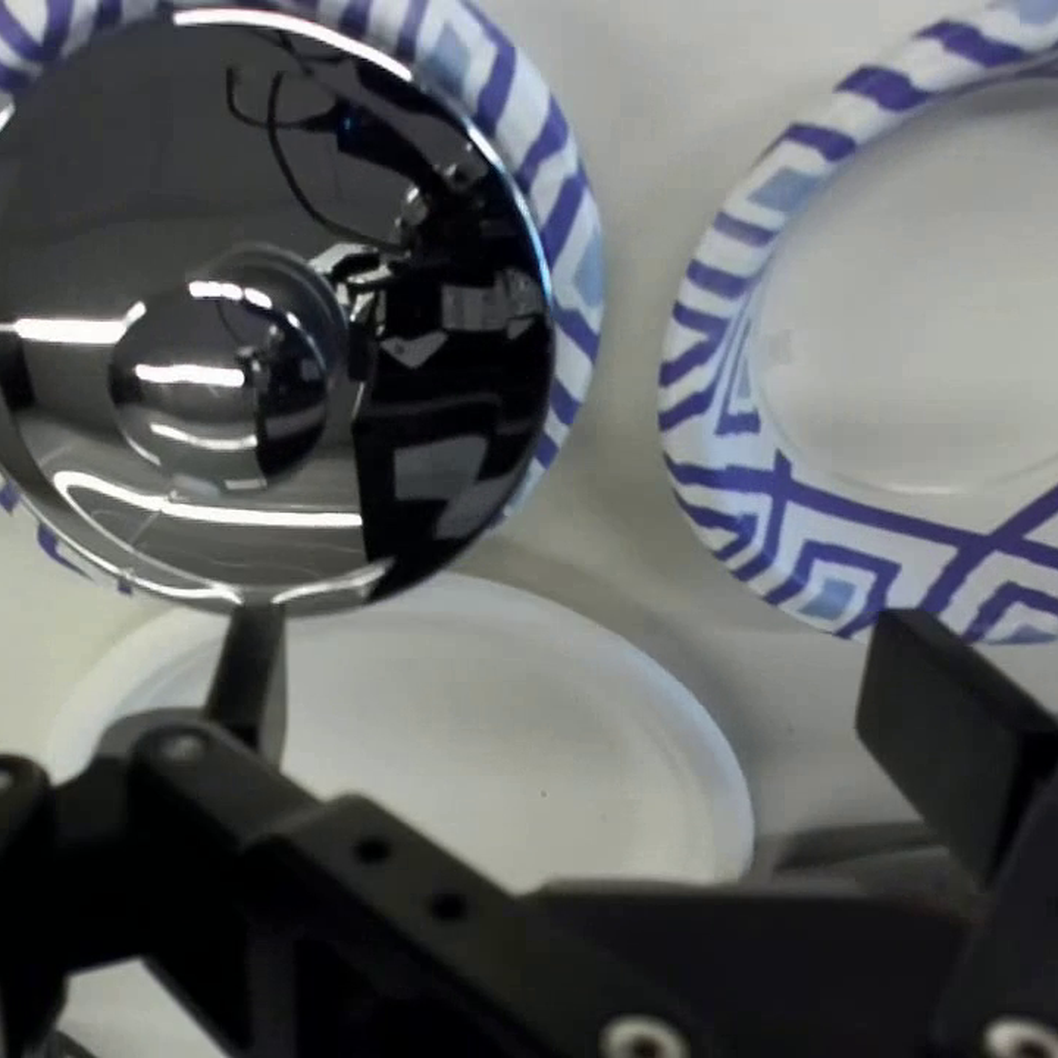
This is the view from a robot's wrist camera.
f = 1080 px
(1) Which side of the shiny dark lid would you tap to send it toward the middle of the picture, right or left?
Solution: left
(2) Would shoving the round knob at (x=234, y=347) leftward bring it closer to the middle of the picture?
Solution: no
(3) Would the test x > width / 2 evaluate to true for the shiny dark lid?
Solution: no
